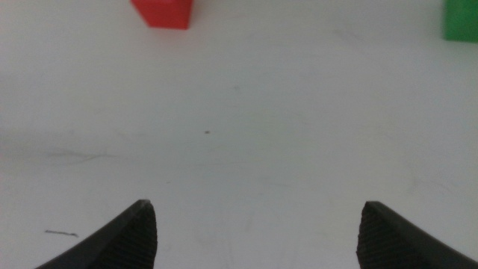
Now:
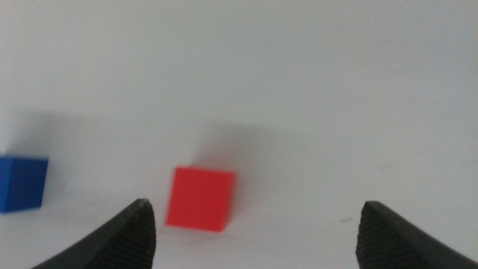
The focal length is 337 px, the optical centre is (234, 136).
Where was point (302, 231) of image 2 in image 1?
[165, 145]
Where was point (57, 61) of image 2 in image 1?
out of view
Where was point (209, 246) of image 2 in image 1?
[88, 164]
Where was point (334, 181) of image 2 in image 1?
[193, 103]
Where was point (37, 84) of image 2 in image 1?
out of view
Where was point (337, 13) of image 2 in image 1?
out of view
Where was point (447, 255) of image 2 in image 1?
on the gripper
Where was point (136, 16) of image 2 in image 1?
out of view
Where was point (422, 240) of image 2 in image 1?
on the gripper
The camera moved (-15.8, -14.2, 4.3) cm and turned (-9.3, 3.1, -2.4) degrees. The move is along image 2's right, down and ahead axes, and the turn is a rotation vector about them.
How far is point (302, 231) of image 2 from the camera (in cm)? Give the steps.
Match in image 1: (165, 145)
Lens distortion: small
Corrected for the turn = (165, 145) rotated by (9.3, -3.1, 2.4) degrees = (146, 86)
Shift in x = 146 - 302 = -156 px
Pixels from centre = 146 - 234 = -88 px
Depth = (focal length * move right - pixels from centre * move ahead) / shift = (337 * (-15.8) - (-88) * 4.3) / (-156) = (-5324.6 - (-378.4)) / (-156) = -4946.2 / (-156) = 31.7 cm
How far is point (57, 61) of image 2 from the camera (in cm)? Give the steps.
Match in image 1: out of view, so can't triangulate
Estimated depth: about 35.7 cm
